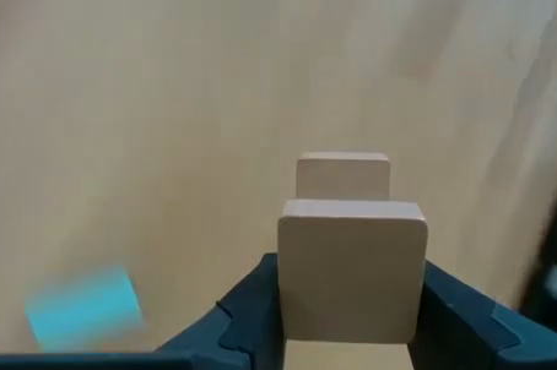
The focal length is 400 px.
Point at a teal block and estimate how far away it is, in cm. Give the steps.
Location: (85, 310)
Edge pixels: (72, 278), (95, 342)
Apparent span = √((95 - 72)² + (342 - 278)²) = 68 px
Physical span ≈ 4.6 cm
Depth = focal length × physical span / apparent span = 400 × 4.6 / 68 = 27.1 cm
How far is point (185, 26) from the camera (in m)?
0.288
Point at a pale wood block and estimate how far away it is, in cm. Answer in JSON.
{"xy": [350, 268], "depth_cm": 8.8}
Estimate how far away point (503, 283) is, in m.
0.388
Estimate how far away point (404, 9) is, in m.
0.352
